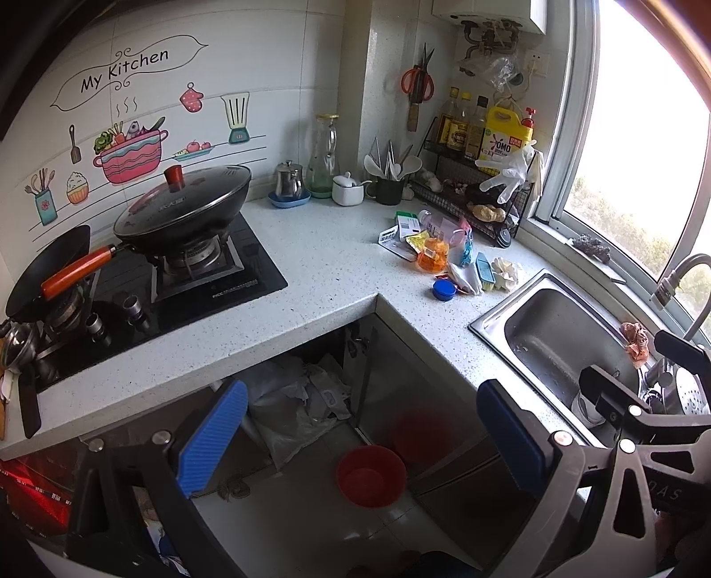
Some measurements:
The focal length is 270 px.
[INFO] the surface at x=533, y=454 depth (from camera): 61 millimetres.
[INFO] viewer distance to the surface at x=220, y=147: 581 millimetres.
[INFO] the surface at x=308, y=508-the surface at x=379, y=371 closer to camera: The surface at x=379, y=371.
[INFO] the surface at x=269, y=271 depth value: 493 millimetres.
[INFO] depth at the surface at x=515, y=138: 523 millimetres.
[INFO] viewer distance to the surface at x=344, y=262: 544 millimetres.
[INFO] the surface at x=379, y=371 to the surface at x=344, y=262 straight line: 256 millimetres.
